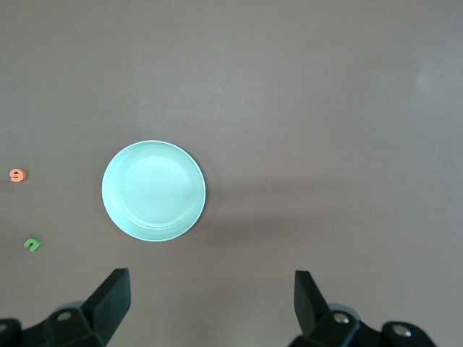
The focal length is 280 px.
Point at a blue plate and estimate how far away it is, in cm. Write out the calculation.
Pixel: (153, 187)
Edges: (102, 190), (205, 190)
Apparent span = 205 - 102 = 103 px
Physical span ≈ 19.7 cm
Distance = focal length · physical span / apparent span = 280 · 19.7 / 103 = 53.6 cm
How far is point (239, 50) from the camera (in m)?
0.529
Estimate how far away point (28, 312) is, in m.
0.592
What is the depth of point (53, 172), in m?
0.553
